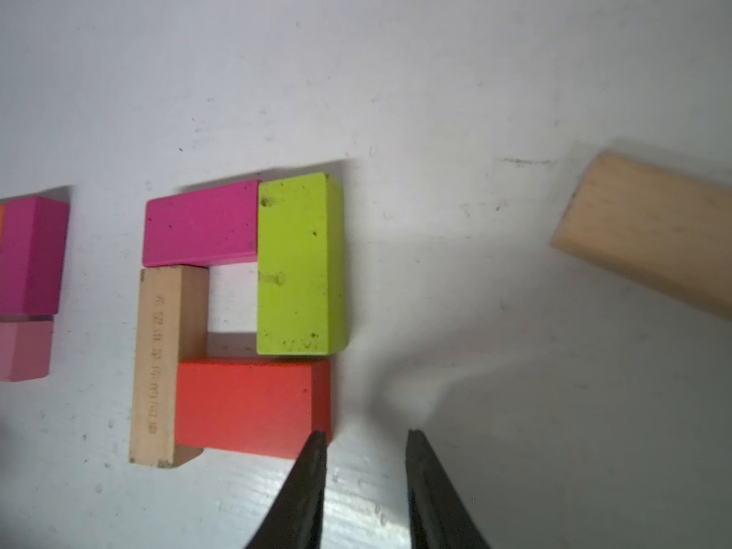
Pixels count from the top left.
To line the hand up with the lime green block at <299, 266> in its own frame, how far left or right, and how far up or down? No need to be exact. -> left by 24 millimetres / up by 40 millimetres
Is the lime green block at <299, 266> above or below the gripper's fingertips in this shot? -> above
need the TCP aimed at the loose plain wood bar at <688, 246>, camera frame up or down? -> up
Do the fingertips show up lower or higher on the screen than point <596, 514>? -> higher
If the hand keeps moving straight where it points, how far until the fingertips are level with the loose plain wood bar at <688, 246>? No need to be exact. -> 10 millimetres
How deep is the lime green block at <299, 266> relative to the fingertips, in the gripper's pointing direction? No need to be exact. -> 36 millimetres
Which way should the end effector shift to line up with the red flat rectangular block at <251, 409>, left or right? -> left
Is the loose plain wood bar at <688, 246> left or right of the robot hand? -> right
